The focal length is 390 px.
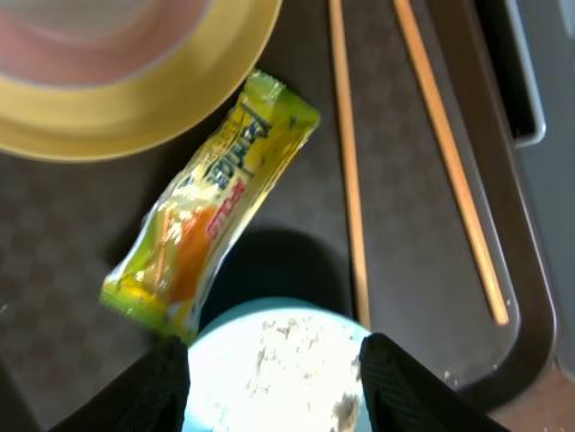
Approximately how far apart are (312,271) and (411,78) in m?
0.12

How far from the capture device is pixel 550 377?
0.824 feet

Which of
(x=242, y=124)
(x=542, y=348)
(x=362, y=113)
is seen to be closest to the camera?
(x=242, y=124)

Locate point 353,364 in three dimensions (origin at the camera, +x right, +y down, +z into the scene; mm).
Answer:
(34, 77, 204)

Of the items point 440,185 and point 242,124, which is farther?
point 440,185

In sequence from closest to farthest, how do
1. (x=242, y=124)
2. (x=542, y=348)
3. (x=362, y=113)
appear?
1. (x=242, y=124)
2. (x=362, y=113)
3. (x=542, y=348)

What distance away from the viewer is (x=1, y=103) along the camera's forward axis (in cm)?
16.6

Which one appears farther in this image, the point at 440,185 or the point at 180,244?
the point at 440,185

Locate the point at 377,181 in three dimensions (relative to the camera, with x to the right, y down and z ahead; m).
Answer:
(0.048, -0.018, 0.211)

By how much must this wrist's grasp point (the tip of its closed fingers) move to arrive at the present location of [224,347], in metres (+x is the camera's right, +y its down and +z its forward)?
(-0.027, 0.032, 0.099)

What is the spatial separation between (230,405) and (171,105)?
15.3 centimetres

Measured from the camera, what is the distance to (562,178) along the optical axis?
0.621 ft

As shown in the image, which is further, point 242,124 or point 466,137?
point 466,137

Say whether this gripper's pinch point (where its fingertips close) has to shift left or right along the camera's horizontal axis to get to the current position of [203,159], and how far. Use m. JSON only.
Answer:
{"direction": "left", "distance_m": 0.034}

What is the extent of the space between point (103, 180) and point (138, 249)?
0.04m

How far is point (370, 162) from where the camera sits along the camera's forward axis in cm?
20.9

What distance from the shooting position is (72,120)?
174mm

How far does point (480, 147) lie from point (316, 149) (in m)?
0.09

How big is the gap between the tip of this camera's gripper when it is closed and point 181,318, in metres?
0.11

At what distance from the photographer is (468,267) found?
228 mm

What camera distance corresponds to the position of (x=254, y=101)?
0.18m

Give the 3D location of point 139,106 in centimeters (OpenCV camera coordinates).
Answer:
(-6.9, -5.1, 17.8)

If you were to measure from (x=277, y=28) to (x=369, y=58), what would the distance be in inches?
1.95

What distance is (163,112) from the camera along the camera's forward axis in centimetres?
17.6

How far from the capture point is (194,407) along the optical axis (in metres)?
0.20

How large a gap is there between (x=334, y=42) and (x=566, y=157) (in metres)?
0.12

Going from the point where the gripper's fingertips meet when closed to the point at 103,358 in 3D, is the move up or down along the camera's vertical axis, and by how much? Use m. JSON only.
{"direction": "down", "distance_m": 0.041}
